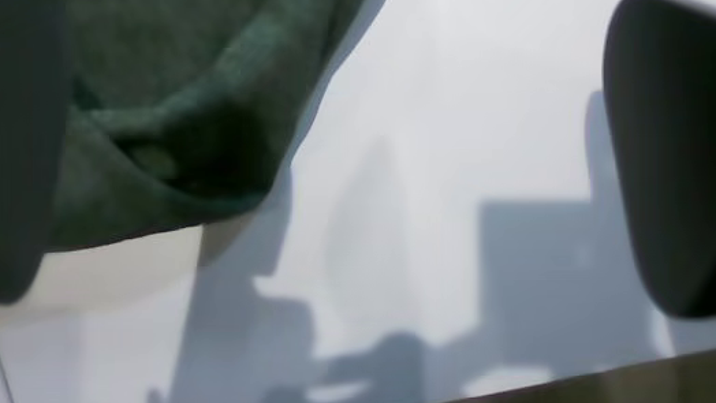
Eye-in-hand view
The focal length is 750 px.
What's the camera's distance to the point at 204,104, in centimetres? 17.6 cm
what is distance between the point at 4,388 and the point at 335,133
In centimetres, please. 11.7 cm
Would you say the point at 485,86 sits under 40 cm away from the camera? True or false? true
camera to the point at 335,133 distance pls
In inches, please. 7.4 in
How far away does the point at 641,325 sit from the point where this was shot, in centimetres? 19.6 cm
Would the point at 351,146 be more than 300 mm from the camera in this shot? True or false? false
